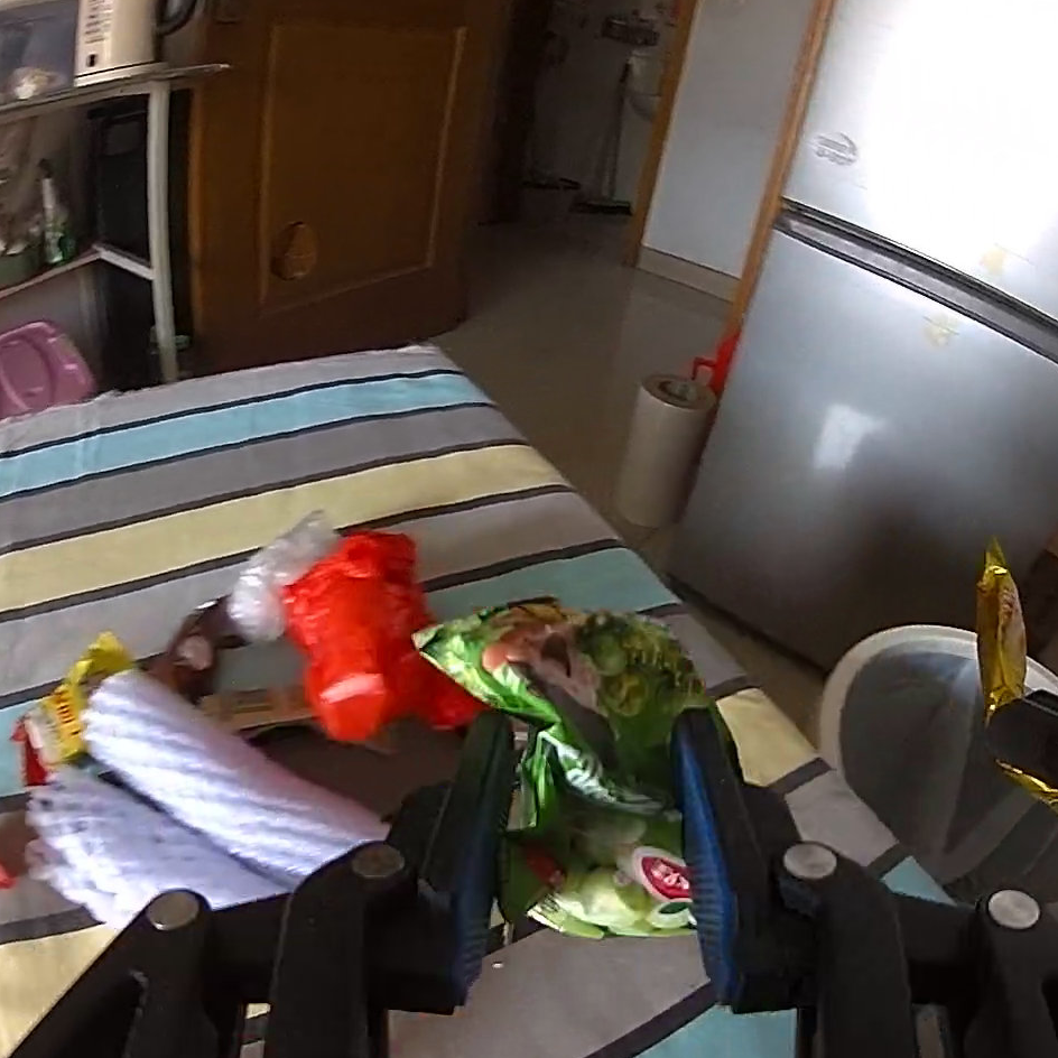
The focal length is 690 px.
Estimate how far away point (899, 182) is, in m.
0.637
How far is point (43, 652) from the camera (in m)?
0.226
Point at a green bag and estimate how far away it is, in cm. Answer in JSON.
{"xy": [600, 735], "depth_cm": 11.0}
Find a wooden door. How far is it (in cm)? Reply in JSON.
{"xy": [353, 119], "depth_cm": 112.4}
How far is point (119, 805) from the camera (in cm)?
16.8
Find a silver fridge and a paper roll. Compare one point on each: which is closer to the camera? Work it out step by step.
Silver fridge: at (992, 231), depth ~ 60.5 cm
Paper roll: at (661, 449), depth ~ 114.2 cm
Comparison: 60.5 < 114.2
Answer: silver fridge
